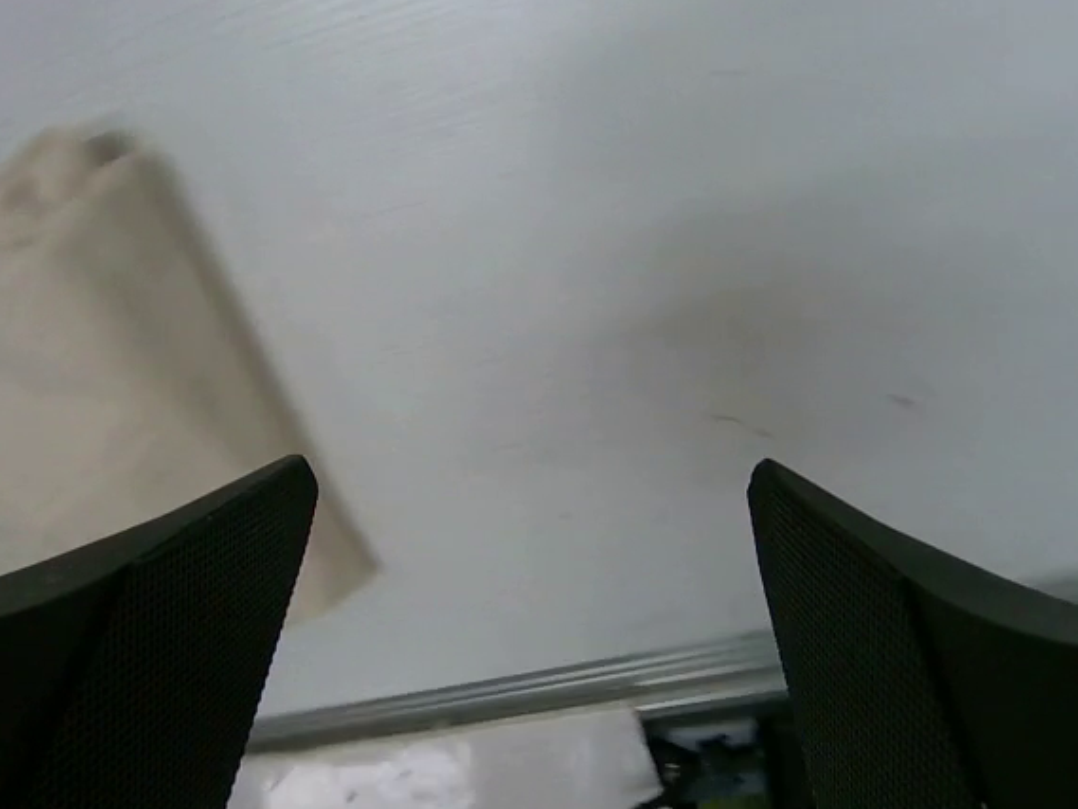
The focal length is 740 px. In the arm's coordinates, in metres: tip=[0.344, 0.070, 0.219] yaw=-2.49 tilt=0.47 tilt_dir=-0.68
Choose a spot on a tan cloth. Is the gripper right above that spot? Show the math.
Tan cloth: pixel (67, 360)
Spot straight below the gripper: (601, 238)
Offset right in the picture ≈ -0.234 m
Offset up in the picture ≈ -0.050 m
Picture right, in the arm's axes = (cos(yaw), sin(yaw)) = (cos(-2.49), sin(-2.49)) = (-0.795, -0.606)
Picture up, in the arm's axes = (-sin(yaw), cos(yaw)) = (0.606, -0.795)
Move = offset right * picture right + offset up * picture up = -0.234 * (-0.795, -0.606) + (-0.050) * (0.606, -0.795) = (0.156, 0.182) m
New position = tip + move = (0.344, 0.070) + (0.156, 0.182) = (0.500, 0.252) m
Distance to move = sqrt(0.156^2 + 0.182^2) = 0.240 m
Lined up (within 0.02 m)? 0.240 >= 0.02, so no
